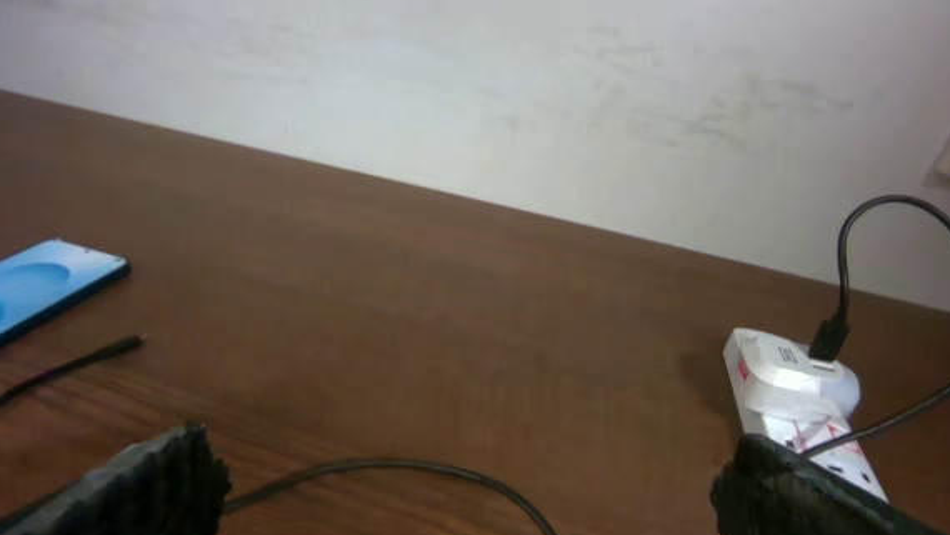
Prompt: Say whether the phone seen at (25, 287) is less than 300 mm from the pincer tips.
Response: Nope

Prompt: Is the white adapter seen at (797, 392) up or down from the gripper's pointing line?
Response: Down

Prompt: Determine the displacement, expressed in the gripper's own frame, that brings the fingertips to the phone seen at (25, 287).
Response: 30.6 cm to the left; 9.8 cm down; 24.7 cm forward

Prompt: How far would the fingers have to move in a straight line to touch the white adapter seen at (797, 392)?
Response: roughly 31.2 cm

